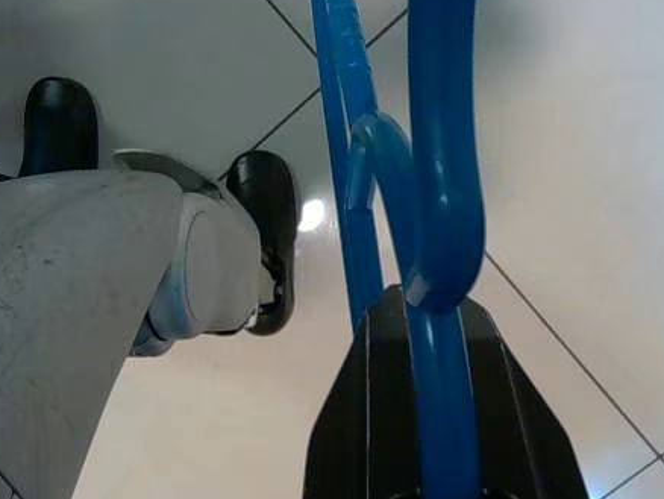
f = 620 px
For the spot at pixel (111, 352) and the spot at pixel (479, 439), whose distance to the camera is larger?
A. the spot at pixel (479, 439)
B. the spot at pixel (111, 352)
B
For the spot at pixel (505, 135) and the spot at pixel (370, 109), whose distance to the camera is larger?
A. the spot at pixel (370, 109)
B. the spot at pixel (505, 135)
B
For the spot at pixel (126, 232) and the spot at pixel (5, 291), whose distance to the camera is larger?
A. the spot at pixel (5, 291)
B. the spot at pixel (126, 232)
B
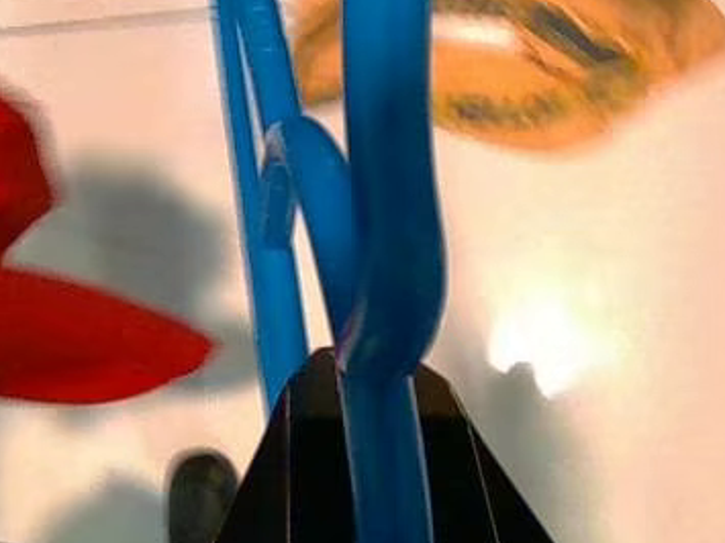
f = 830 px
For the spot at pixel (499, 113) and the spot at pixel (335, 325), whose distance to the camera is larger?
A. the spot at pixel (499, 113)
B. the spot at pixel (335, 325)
A
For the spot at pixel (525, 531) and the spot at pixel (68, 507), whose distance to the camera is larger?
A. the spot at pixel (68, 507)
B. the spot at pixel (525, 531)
A
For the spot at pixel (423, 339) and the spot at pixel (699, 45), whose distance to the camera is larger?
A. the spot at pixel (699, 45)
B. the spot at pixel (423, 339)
A
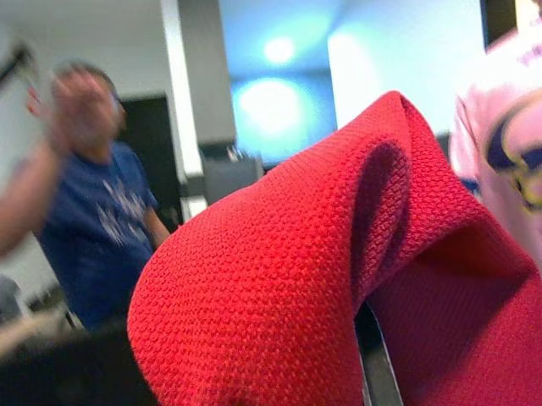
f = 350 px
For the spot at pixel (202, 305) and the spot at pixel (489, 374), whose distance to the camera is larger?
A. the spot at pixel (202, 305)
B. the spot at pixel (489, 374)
B
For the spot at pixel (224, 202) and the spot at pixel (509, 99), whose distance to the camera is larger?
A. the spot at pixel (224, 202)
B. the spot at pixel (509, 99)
B
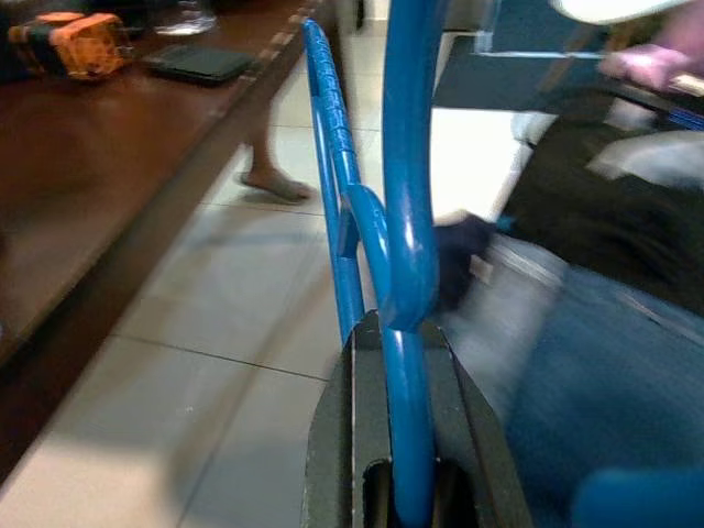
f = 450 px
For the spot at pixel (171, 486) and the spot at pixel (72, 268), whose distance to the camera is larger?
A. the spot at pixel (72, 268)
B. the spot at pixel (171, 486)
B
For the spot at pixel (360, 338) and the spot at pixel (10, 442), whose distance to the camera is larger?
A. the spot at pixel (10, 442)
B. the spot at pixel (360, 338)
A
